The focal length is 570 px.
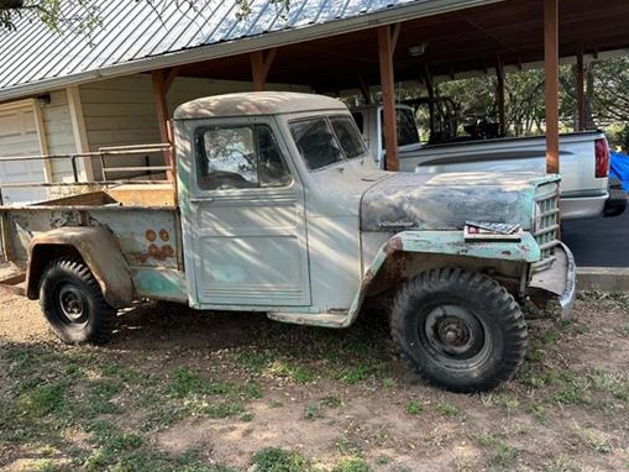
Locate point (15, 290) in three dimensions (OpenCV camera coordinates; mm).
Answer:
(-2820, 519, 5248)

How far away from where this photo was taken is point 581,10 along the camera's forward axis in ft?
25.2

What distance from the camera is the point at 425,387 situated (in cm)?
393

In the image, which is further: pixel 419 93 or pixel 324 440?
pixel 419 93

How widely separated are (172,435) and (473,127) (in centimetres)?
1192

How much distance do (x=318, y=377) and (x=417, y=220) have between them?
136 centimetres

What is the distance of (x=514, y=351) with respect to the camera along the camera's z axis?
11.8 ft

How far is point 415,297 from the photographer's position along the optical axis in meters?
3.76

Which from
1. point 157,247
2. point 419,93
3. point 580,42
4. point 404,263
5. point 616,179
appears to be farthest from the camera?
point 419,93

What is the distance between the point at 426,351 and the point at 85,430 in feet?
7.54

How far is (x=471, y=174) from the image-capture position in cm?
435

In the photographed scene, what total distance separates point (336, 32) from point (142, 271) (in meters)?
3.02

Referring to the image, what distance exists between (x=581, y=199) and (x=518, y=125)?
1959 centimetres

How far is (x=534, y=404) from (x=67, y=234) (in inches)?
152

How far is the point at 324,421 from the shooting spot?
3.58 m

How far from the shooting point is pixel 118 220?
487 cm

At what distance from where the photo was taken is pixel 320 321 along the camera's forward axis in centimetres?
406

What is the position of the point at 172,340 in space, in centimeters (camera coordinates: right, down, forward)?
(-130, 96, 515)

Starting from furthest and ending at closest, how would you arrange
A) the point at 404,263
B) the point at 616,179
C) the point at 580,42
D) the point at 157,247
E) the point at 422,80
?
the point at 422,80 → the point at 580,42 → the point at 616,179 → the point at 157,247 → the point at 404,263

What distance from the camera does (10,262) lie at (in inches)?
213

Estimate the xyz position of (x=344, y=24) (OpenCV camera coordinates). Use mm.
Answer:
(288, -2085, 5652)

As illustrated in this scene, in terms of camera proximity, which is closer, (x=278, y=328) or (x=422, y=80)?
(x=278, y=328)

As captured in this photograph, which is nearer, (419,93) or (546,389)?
(546,389)
